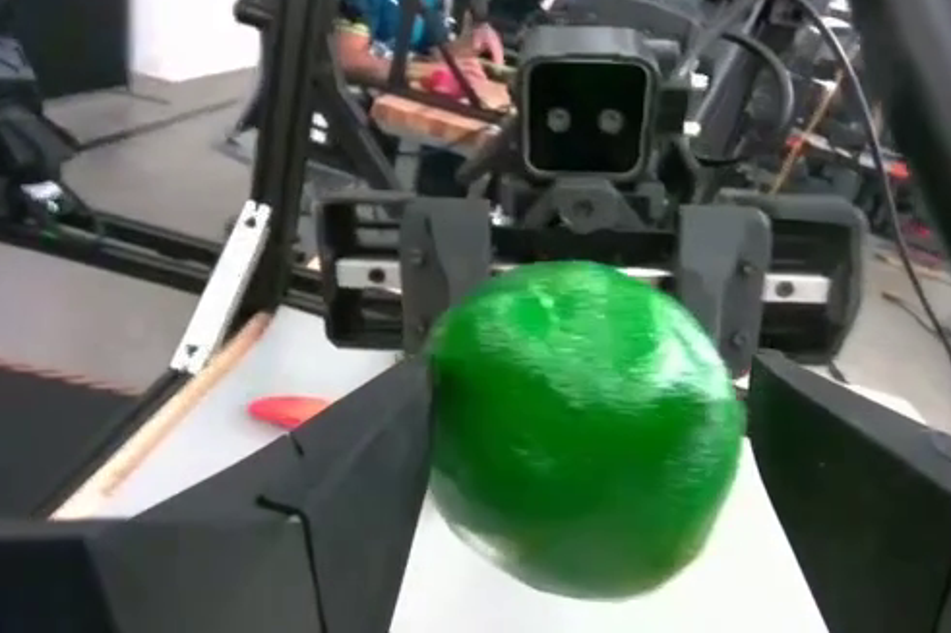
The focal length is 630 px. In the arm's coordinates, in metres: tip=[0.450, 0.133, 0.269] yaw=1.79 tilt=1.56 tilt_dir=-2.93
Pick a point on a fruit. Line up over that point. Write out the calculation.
Fruit: pixel (589, 419)
Going straight down, the gripper lands at: (606, 385)
Offset right in the image ≈ -0.004 m
Offset up in the image ≈ -0.010 m
Image right, in the arm's axes = (cos(yaw), sin(yaw)) = (cos(1.79), sin(1.79)) = (-0.217, 0.976)
Image up, in the arm's axes = (-sin(yaw), cos(yaw)) = (-0.976, -0.217)
Move = offset right · image right + offset up · image up = -0.004 · (-0.217, 0.976) + (-0.010) · (-0.976, -0.217) = (0.011, -0.002) m
New position = tip + move = (0.450, 0.133) + (0.011, -0.002) = (0.461, 0.131) m
Length of the move = √(0.011² + (-0.002)²) = 0.011 m
Lined up before moving (within 0.02 m)? 0.011 < 0.02, so yes
